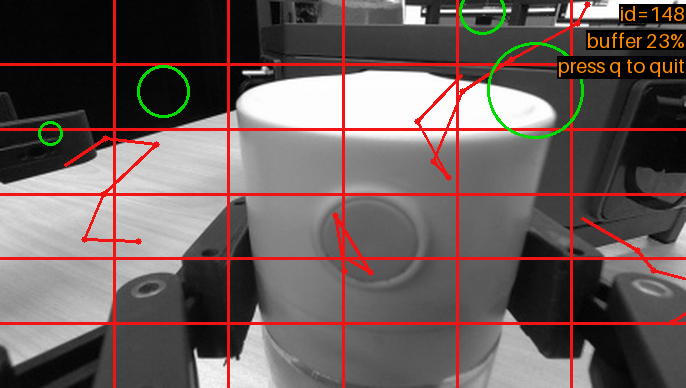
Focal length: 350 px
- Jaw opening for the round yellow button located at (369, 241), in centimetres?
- Roughly 1.5 cm.
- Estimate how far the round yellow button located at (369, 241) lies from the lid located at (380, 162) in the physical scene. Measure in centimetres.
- About 1.3 cm, straight-line.
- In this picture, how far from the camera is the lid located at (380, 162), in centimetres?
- Looks like 5.1 cm.
